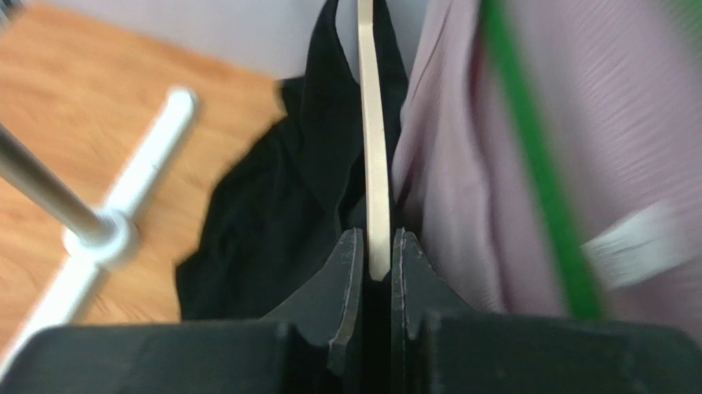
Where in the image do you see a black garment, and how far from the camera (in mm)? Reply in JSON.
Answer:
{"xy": [272, 224], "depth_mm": 458}

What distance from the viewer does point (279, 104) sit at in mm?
547

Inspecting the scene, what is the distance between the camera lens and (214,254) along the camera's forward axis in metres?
0.442

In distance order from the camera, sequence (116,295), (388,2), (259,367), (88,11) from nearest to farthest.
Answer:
(259,367) → (388,2) → (116,295) → (88,11)

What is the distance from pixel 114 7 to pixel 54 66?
101mm

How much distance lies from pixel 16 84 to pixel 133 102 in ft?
0.444

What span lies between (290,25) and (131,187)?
0.238 meters

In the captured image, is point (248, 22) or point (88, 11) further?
point (88, 11)

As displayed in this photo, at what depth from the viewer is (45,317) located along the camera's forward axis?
1.333 ft

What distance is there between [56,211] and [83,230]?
0.047 meters

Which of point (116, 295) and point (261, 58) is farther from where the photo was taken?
point (261, 58)

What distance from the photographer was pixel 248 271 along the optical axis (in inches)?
17.25

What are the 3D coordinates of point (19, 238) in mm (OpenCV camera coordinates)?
(-328, 41, 454)

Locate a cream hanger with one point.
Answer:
(371, 131)

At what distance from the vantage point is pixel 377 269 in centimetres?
11.9

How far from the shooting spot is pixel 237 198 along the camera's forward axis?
1.556 feet

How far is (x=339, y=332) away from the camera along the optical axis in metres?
0.071

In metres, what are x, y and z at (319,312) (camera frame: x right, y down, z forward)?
(-0.006, 0.021, 0.081)

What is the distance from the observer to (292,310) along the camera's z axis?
0.084 m
